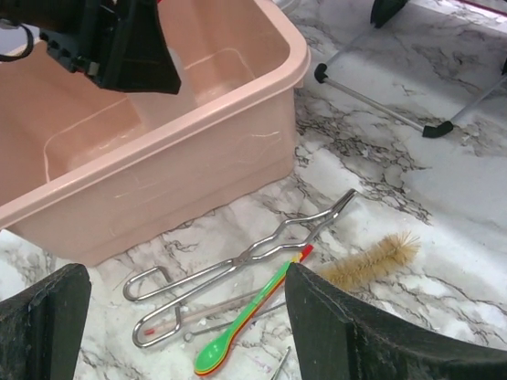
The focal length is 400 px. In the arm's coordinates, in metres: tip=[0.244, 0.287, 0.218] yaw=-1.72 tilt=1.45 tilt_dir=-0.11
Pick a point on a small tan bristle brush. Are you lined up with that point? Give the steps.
Small tan bristle brush: at (365, 267)
Where the gripper would land if lowered vertically: (270, 377)
Gap right in the image ≈ 0.086 m
Gap up in the image ≈ 0.074 m
Image right, in the arm's axes = (cos(yaw), sin(yaw)) = (cos(-1.72), sin(-1.72)) = (-0.149, -0.989)
Image up, in the arm's axes = (-sin(yaw), cos(yaw)) = (0.989, -0.149)
Move = gap right * image right + gap up * image up = 0.086 * (-0.149, -0.989) + 0.074 * (0.989, -0.149) = (0.060, -0.096) m
Goal = tip + move = (0.244, 0.287) + (0.060, -0.096) = (0.304, 0.191) m
Distance to move = sqrt(0.060^2 + (-0.096)^2) = 0.113 m
Lined up (within 0.02 m)? 0.113 >= 0.02, so no
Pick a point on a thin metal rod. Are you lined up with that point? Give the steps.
Thin metal rod: at (338, 86)
Where the gripper would land if lowered vertically: (270, 377)
Gap right in the image ≈ 0.106 m
Gap up in the image ≈ 0.291 m
Image right, in the arm's axes = (cos(yaw), sin(yaw)) = (cos(-1.72), sin(-1.72)) = (-0.149, -0.989)
Image up, in the arm's axes = (-sin(yaw), cos(yaw)) = (0.989, -0.149)
Move = gap right * image right + gap up * image up = 0.106 * (-0.149, -0.989) + 0.291 * (0.989, -0.149) = (0.272, -0.148) m
Goal = tip + move = (0.244, 0.287) + (0.272, -0.148) = (0.516, 0.139) m
Distance to move = sqrt(0.272^2 + (-0.148)^2) = 0.310 m
Lined up (within 0.02 m)? 0.310 >= 0.02, so no
